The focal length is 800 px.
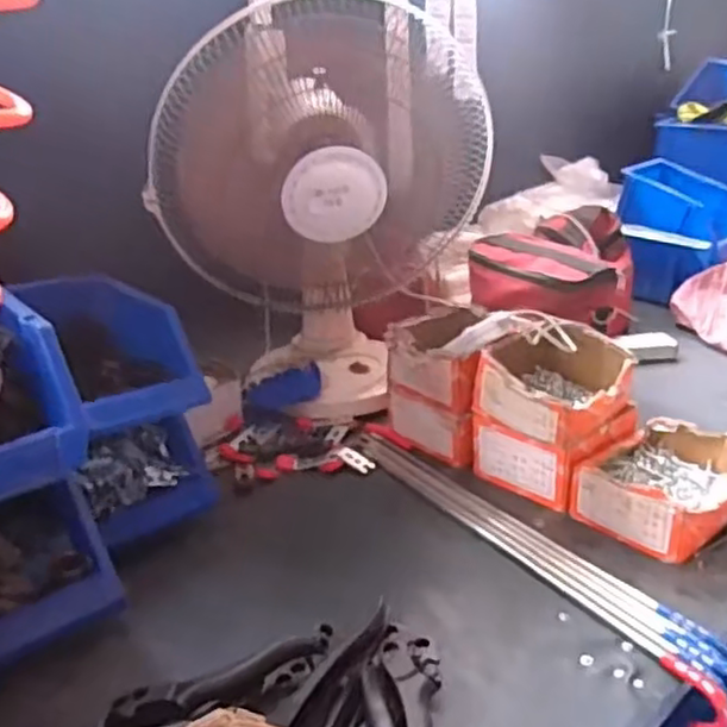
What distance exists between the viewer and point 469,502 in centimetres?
89.6

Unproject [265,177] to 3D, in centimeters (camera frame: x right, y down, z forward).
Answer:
(-13.1, -24.9, 108.5)

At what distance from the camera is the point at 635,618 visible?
69.3 centimetres

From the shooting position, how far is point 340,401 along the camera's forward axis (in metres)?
1.064

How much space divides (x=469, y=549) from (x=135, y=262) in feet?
2.585

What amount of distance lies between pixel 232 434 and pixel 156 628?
1.166 feet

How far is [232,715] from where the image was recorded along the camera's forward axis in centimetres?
51.8

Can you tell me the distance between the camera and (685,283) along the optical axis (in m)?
1.430

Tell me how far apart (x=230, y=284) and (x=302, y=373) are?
164 millimetres

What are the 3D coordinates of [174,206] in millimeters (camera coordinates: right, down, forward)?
(-233, -193, 998)

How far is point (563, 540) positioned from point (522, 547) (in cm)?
4.4

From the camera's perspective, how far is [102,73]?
1117 mm

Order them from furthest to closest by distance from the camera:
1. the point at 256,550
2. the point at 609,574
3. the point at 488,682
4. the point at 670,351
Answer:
the point at 670,351
the point at 256,550
the point at 609,574
the point at 488,682

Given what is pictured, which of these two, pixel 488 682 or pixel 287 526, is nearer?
pixel 488 682

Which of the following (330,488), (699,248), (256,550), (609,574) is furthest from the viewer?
(699,248)

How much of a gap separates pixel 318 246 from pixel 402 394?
0.921 feet

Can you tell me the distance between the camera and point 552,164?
177.2cm

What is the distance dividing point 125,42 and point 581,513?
86.9 centimetres

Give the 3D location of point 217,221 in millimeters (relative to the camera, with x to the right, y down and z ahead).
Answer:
(-194, -187, 1072)

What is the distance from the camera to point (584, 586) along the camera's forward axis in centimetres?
74.3

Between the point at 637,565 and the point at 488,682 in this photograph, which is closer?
the point at 488,682

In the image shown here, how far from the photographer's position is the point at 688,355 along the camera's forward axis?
1.290 meters

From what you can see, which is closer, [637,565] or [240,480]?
[637,565]
